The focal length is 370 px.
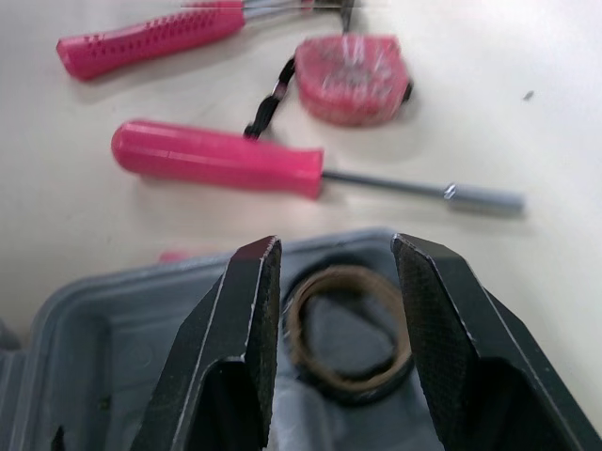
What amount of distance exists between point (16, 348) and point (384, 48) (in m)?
0.194

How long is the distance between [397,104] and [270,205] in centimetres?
7.7

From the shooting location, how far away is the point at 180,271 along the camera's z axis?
0.111 metres

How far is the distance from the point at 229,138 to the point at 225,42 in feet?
0.289

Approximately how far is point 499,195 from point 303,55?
11.1 cm

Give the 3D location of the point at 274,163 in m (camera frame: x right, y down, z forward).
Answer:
(-0.010, -0.025, 0.142)

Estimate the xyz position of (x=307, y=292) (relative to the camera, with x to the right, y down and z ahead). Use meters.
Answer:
(0.002, 0.020, 0.114)

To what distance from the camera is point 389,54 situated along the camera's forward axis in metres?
0.181

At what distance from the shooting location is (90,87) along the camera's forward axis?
0.600ft

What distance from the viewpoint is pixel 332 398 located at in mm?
100

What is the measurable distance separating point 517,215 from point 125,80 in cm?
19.3

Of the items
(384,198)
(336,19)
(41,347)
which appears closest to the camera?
(41,347)

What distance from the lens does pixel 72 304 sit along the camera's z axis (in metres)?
0.106

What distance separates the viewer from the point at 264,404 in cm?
6.6

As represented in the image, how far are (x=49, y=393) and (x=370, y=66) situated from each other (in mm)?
176

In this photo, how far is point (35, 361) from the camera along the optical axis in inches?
3.82

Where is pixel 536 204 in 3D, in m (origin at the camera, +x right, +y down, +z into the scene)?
(0.094, -0.009, 0.145)

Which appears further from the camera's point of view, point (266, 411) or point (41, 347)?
point (41, 347)

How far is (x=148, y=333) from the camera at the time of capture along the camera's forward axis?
113mm

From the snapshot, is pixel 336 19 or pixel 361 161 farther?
pixel 336 19

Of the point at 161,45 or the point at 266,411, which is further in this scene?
the point at 161,45

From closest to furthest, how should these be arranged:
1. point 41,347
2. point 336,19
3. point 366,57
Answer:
1. point 41,347
2. point 366,57
3. point 336,19

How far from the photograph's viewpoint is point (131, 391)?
106 millimetres
